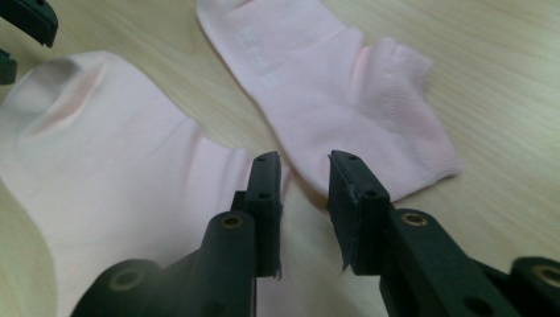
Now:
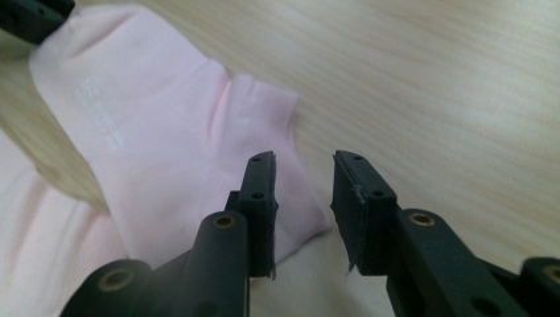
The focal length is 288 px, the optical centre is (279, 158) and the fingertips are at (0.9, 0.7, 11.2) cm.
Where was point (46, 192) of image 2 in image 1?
[200, 140]
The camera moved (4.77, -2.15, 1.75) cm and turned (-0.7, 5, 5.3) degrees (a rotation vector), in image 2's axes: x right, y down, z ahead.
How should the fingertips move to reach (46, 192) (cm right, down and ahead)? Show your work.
Match in image 1: (200, 140)
Lens distortion: small
Corrected for the turn = (200, 140) rotated by (0.7, -5, -5.3) degrees = (171, 145)
Disparity in x = 171 - 46 = 125 px
Pixels from centre = 171 - 279 = -108 px
Depth = (focal length * move right - pixels from centre * move ahead) / disparity = (288 * 4.77 - (-108) * 1.75) / 125 = (1373.76 - (-189)) / 125 = 1562.76 / 125 = 12.5 cm
Right of the camera = (x - centre x) * depth / focal length = (46 - 279) * 12.5 / 288 = -10.1 cm
Down from the camera = (y - centre y) * depth / focal length = (192 - 158) * 12.5 / 288 = 1.5 cm
Offset = (right, down, depth) - fingertips = (-10.1, 1.5, 12.5) - (0.9, 0.7, 11.2) = (-11.0, 0.8, 1.3) cm
Between the fingers? no
